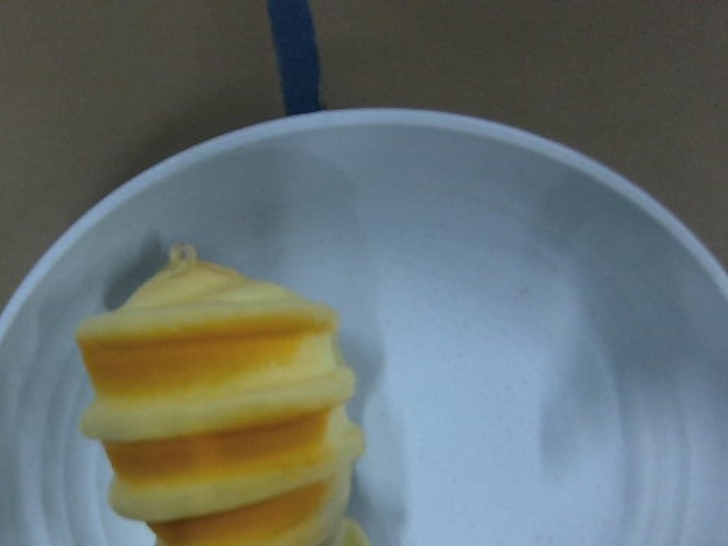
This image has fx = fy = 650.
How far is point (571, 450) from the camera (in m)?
0.176
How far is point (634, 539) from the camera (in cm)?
17.8
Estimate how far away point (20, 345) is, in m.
0.149
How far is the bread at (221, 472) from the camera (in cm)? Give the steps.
True size ≈ 5.5 cm
Opposite edges: (109, 494), (363, 445)
Apparent size = √((363 - 109)² + (494 - 445)²) = 259 px
Distance from the camera = focal length · true size / apparent size = 650 · 5.5 / 259 = 13.8 cm
